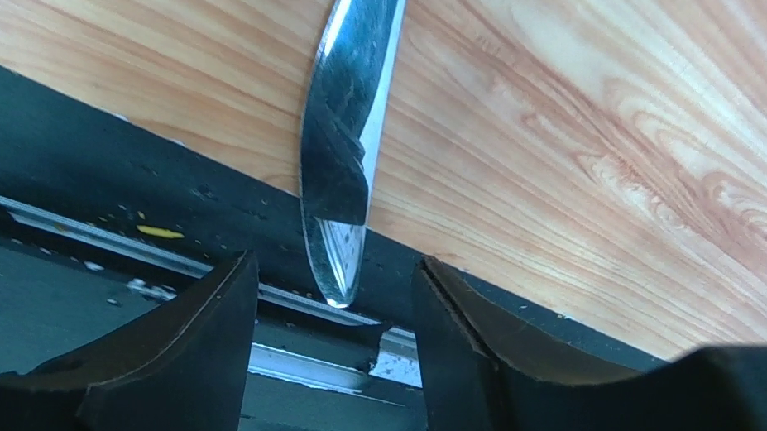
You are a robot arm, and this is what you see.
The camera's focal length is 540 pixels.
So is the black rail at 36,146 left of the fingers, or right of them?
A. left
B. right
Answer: A
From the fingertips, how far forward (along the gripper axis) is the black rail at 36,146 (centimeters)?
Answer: 1.1 cm
